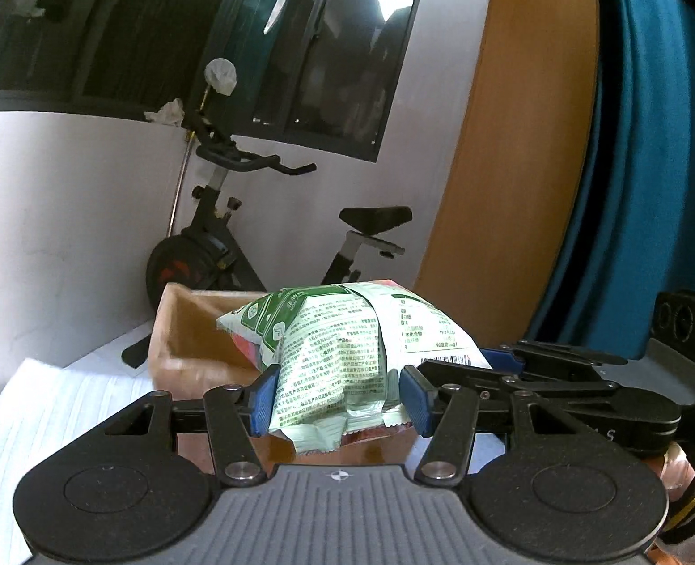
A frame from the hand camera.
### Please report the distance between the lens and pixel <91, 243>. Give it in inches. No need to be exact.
About 40 in.

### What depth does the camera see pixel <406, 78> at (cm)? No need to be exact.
It's about 117 cm away.

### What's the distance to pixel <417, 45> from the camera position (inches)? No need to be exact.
The camera is 44 in from pixel <417, 45>.

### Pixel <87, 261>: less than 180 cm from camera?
yes

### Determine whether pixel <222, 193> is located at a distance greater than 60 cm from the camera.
yes

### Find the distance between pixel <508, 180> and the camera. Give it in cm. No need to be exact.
Looks like 66 cm.

